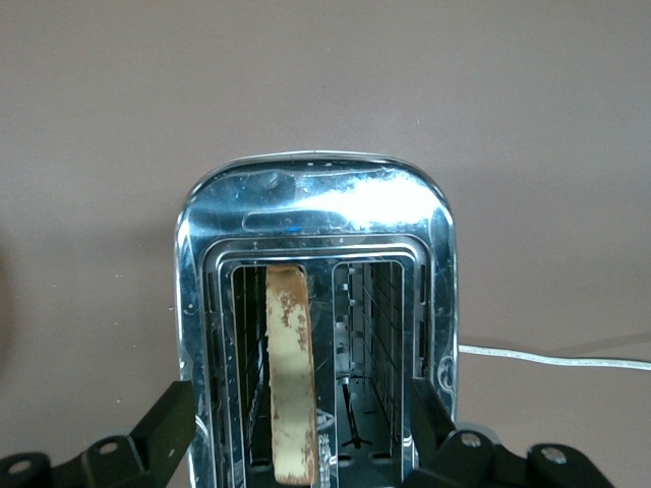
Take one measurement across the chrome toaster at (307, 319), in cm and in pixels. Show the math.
Actual size ≈ 14.6 cm
Opposite edges: (177, 319), (456, 319)
Size in the image = 456 - 177 = 279 px
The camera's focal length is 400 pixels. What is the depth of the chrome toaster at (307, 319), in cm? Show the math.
Depth = focal length · actual size / size in the image = 400 · 14.6 / 279 = 20.9 cm
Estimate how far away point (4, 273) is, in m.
0.365
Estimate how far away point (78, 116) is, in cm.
35.2
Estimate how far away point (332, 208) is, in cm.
19.5
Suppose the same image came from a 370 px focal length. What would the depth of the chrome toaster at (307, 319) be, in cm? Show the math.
Depth = focal length · actual size / size in the image = 370 · 14.6 / 279 = 19.4 cm
